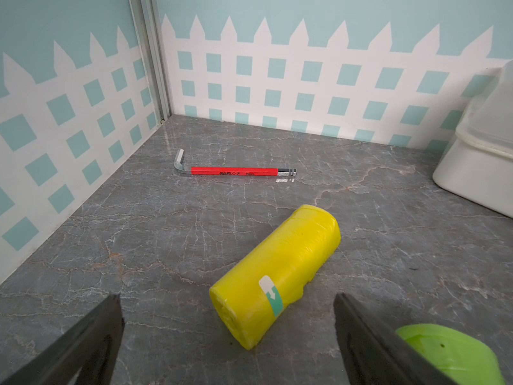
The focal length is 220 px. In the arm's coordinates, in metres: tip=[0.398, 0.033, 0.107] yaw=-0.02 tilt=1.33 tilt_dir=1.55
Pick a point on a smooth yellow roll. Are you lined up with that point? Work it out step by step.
Smooth yellow roll: pixel (265, 281)
Going straight down, the gripper lands at: (226, 369)
Gap right in the image ≈ 0.030 m
Gap up in the image ≈ 0.040 m
Image right, in the arm's axes = (cos(yaw), sin(yaw)) = (cos(-0.02), sin(-0.02)) = (1.000, -0.020)
Image up, in the arm's axes = (-sin(yaw), cos(yaw)) = (0.020, 1.000)
Move = gap right × image right + gap up × image up = 0.030 × (1.000, -0.020) + 0.040 × (0.020, 1.000) = (0.031, 0.039) m
Goal = tip + move = (0.398, 0.033) + (0.031, 0.039) = (0.429, 0.072) m
Length of the move = √(0.031² + 0.039²) = 0.050 m
Lined up (within 0.02 m)? 0.050 ≥ 0.02, so no
